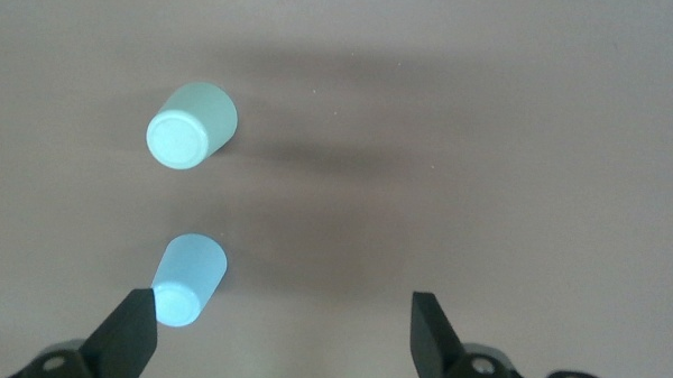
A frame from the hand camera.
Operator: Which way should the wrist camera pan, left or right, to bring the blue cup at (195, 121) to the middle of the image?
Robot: Left
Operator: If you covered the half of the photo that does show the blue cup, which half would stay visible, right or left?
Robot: Right
